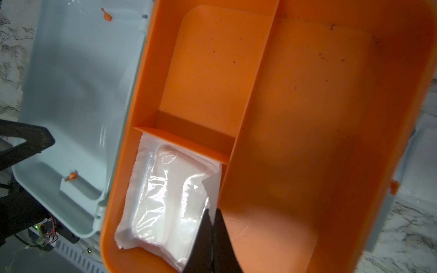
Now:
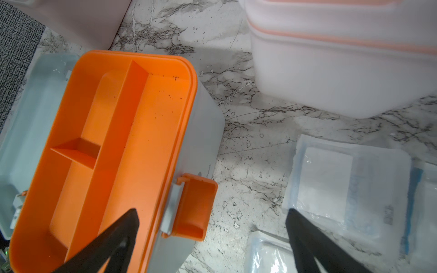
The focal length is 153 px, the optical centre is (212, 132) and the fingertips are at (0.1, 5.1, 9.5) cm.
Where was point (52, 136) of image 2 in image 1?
[134, 110]
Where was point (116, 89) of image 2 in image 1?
[215, 40]
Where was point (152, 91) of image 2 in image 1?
[287, 45]
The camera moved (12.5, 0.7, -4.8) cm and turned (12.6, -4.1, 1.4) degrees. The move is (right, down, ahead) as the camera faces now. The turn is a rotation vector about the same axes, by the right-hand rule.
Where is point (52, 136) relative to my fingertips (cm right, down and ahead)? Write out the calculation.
Same point in image 1: (134, 110)
Lens distortion: small
Without the rotation = (134, 110) rotated by (-12.6, 4.1, -1.4) degrees = (148, 146)
Shift in x = 148 - 52 = 96 px
Pixels from centre = 148 - 212 = -64 px
Depth = (focal length * move right - pixels from centre * move ahead) / shift = (153 * 12.5 - (-64) * (-4.8)) / 96 = (1912.5 - 307.2) / 96 = 1605.3 / 96 = 16.7 cm
Right of the camera = (x - centre x) * depth / focal length = (52 - 212) * 16.7 / 153 = -17.5 cm
Down from the camera = (y - centre y) * depth / focal length = (136 - 132) * 16.7 / 153 = 0.4 cm
From the fingertips = (right, down, depth) - fingertips = (-17.5, 0.4, 16.7) - (0.1, 5.1, 9.5) = (-17.6, -4.7, 7.2) cm
Would the fingertips close on that exact spot? no
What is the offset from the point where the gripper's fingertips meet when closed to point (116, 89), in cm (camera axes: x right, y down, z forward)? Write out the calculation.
Same point in image 1: (215, 40)
Lens distortion: small
Without the rotation = (215, 40) rotated by (-12.6, 4.1, -1.4) degrees = (224, 81)
Shift in x = 224 - 116 = 108 px
Pixels from centre = 224 - 212 = 12 px
Depth = (focal length * move right - pixels from centre * move ahead) / shift = (153 * 12.5 - 12 * (-4.8)) / 108 = (1912.5 - (-57.6)) / 108 = 1970.1 / 108 = 18.2 cm
Right of the camera ~ -11.5 cm
Down from the camera ~ -4.7 cm
From the fingertips = (right, down, depth) - fingertips = (-11.5, -4.7, 18.2) - (0.1, 5.1, 9.5) = (-11.6, -9.8, 8.7) cm
Would the fingertips close on that exact spot? no
